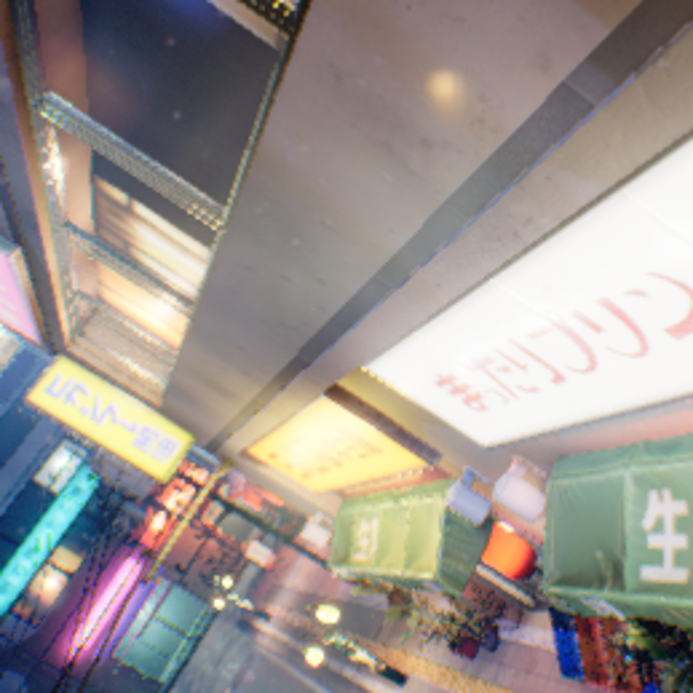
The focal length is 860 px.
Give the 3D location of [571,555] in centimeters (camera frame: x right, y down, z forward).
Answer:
(179, 161, 669)

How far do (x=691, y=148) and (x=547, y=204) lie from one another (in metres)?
0.75

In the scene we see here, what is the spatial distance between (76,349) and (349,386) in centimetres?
668

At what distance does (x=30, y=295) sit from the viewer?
1124 cm

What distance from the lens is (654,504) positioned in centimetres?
561

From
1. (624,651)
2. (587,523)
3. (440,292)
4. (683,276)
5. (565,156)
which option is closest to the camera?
(565,156)

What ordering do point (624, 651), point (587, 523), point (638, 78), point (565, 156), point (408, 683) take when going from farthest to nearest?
point (408, 683)
point (624, 651)
point (587, 523)
point (565, 156)
point (638, 78)

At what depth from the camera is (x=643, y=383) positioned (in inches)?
188

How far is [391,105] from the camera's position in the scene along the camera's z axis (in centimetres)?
359

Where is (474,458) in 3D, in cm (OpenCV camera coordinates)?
(132, 109, 854)

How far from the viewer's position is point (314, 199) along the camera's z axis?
15.7 feet

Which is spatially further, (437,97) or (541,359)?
(541,359)

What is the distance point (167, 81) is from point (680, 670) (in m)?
6.85

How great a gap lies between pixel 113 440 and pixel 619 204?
40.0ft

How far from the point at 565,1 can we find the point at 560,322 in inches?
94.8

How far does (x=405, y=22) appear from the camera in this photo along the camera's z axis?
3.08 meters

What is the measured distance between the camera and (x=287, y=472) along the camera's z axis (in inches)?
554

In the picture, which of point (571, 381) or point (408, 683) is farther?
point (408, 683)

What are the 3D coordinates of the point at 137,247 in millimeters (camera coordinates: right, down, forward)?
(-2189, -1125, 9727)

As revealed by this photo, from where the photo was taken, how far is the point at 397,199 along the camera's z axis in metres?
4.27

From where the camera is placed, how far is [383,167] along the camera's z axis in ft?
13.4

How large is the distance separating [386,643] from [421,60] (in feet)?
59.9

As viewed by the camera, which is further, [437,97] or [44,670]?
[44,670]
